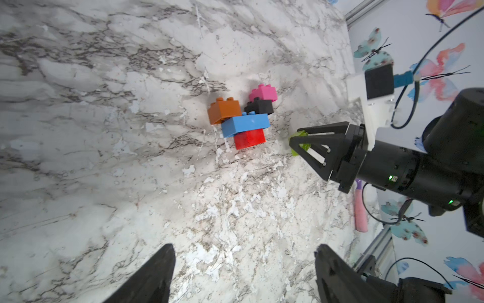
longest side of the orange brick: 4.2 centimeters
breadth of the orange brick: 2.7 centimeters
